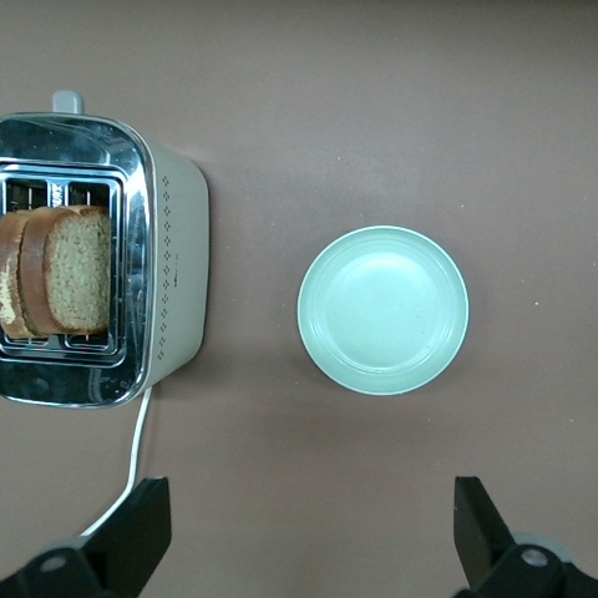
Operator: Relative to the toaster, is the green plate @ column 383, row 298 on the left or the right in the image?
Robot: right
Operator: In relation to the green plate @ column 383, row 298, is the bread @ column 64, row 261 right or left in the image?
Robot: left
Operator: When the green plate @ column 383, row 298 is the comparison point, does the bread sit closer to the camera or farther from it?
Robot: closer
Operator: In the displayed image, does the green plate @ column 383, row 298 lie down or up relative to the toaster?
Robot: down
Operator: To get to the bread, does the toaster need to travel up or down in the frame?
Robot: down
